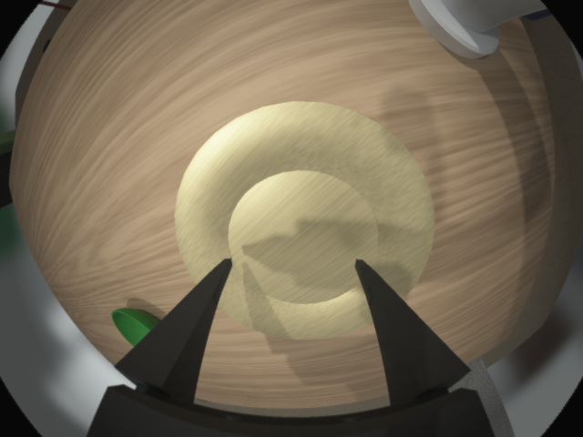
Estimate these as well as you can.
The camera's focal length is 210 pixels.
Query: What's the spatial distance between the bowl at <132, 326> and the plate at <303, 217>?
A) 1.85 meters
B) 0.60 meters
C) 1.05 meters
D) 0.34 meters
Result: D
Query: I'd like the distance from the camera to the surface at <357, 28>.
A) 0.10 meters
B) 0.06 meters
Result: A
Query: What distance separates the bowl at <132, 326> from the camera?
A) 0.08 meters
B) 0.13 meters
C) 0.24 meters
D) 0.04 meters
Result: C
